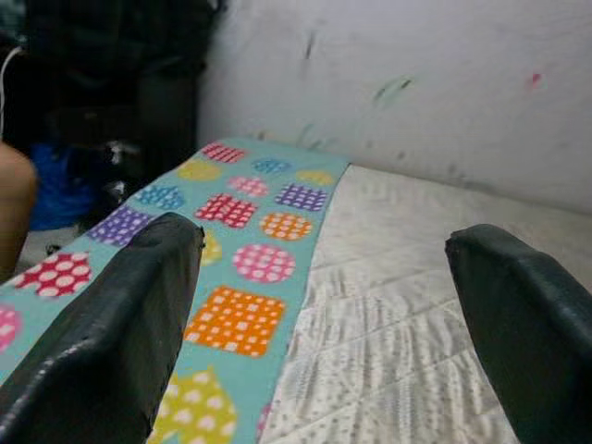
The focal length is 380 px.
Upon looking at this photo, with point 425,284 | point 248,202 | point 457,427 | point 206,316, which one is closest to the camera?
point 457,427

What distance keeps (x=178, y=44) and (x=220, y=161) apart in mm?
328

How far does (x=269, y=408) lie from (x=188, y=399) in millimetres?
97

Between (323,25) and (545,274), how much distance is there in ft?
4.111

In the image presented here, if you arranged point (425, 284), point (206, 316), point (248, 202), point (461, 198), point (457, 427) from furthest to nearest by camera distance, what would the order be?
point (461, 198), point (248, 202), point (425, 284), point (206, 316), point (457, 427)

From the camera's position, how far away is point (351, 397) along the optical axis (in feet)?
1.549

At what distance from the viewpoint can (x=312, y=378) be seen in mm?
491

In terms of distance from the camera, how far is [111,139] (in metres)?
1.108

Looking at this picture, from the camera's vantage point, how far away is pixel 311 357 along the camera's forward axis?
0.522m

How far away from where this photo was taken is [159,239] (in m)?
0.081

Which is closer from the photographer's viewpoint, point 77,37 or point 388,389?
point 388,389

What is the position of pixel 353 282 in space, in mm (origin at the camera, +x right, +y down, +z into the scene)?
(106, 119, 695)

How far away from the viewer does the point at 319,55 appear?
120.1 centimetres

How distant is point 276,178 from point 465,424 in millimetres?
748

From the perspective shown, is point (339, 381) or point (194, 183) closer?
point (339, 381)

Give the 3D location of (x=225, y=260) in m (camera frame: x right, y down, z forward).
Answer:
(-0.133, 0.079, 0.702)

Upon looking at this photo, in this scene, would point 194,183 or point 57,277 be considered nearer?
point 57,277

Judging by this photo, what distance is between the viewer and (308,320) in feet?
1.931

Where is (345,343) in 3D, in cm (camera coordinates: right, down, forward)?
(7.3, 18.6, 55.4)

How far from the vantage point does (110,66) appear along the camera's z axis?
0.973 m

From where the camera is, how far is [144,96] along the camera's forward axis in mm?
1031

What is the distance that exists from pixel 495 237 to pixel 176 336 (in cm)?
7.7

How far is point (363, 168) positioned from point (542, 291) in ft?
3.994
